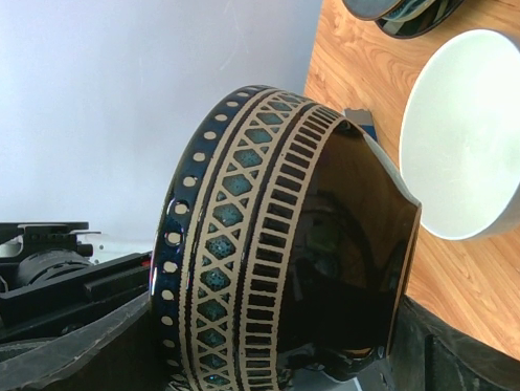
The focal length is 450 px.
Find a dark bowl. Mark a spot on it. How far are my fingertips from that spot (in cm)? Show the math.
Where the fingertips would meet: pixel (280, 297), depth ≈ 14.9 cm
Dark bowl: pixel (286, 237), depth ≈ 11.0 cm
Forward = object depth - fingertip depth = 11.0 - 14.9 = -3.9 cm
Right of the fingertips ≈ 0.3 cm
Down from the fingertips ≈ -1.9 cm
Straight-line distance = sqrt(forward^2 + right^2 + down^2) = sqrt((-3.9)^2 + 0.3^2 + (-1.9)^2) = 4.3 cm
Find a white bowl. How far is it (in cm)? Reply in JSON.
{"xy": [490, 124], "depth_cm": 28.8}
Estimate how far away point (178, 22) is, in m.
0.62
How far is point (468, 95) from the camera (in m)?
0.28
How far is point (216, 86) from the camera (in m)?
0.69
